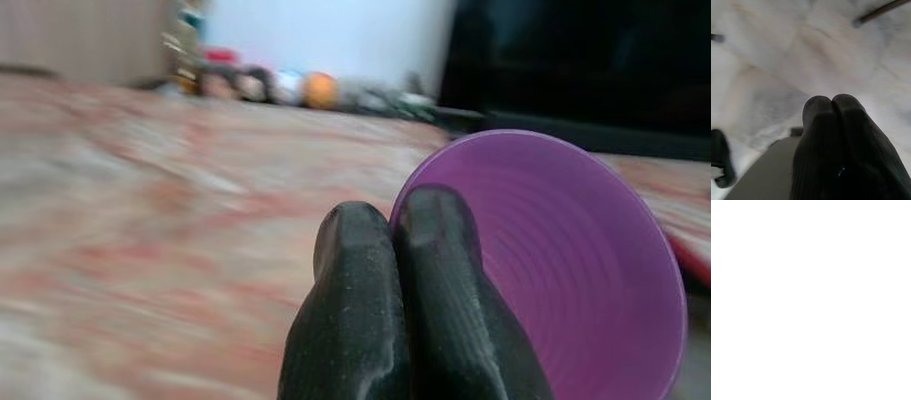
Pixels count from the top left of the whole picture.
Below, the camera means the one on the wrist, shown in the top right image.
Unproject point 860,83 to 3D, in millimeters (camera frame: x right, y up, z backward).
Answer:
(159, 54, -624)

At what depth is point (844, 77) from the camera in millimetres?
628

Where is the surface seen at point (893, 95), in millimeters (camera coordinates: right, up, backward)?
(265, 13, -618)

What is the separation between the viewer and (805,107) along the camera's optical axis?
93mm

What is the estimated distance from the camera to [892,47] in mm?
618

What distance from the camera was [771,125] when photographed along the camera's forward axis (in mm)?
643

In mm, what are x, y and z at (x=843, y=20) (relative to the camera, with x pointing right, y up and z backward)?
(108, 262, -626)

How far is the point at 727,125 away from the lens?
65.3cm

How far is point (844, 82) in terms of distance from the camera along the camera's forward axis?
0.628 m

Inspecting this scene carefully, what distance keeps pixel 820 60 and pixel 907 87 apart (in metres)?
0.291

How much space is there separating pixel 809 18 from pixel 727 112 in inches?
16.49

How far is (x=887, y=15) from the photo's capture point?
0.617 m

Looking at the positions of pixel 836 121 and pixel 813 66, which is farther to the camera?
pixel 813 66

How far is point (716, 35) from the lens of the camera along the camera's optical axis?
63.3cm

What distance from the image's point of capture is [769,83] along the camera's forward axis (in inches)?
25.31

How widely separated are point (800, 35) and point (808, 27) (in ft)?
0.129

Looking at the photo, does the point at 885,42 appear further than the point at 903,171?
Yes

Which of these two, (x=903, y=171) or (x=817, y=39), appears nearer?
(x=903, y=171)

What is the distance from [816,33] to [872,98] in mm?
280

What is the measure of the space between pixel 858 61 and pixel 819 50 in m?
0.133

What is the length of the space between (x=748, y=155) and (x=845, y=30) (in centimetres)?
52.5
